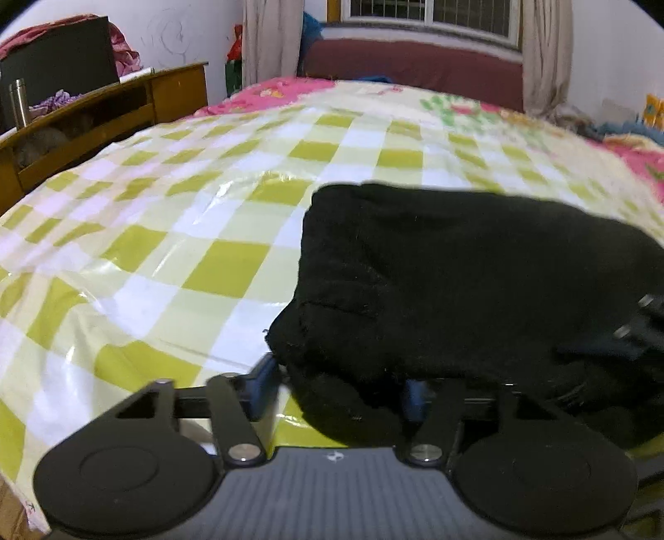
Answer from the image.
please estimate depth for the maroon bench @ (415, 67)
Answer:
65.7in
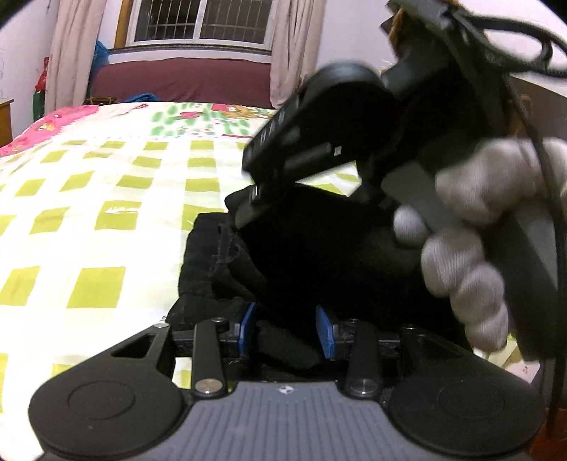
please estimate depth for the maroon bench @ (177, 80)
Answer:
68.4in
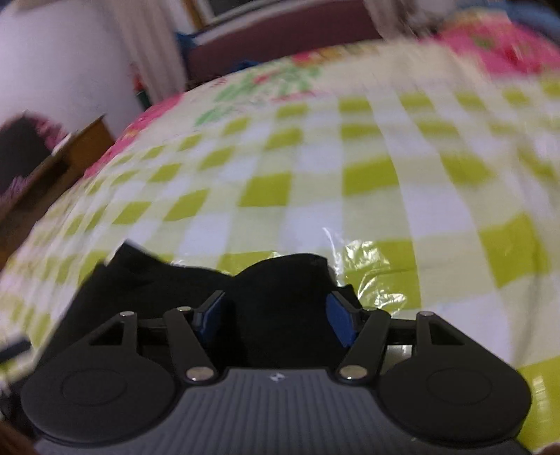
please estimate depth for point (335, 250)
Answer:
7.9in
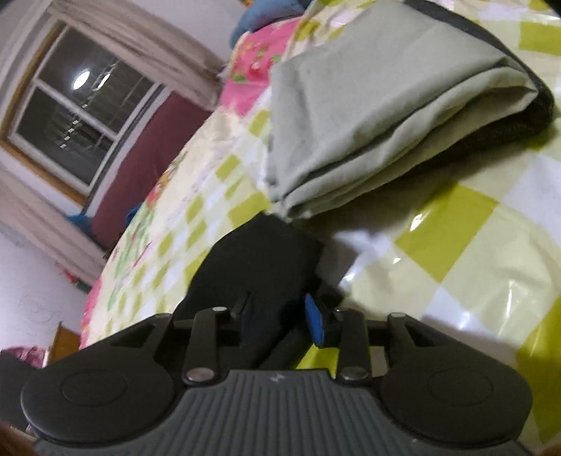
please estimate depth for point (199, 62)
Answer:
67.1in
